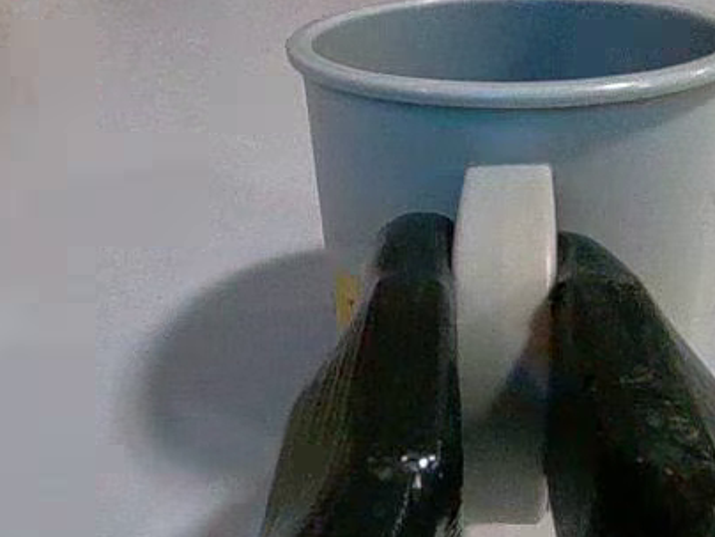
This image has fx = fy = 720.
<question>Find the depth of point (630, 436).</question>
<answer>Approx. 6.0 cm</answer>
<question>Point (492, 408) — depth?</question>
<answer>Approx. 8.1 cm</answer>
<question>distance from camera to point (691, 234)?</question>
<answer>Approx. 12.3 cm</answer>
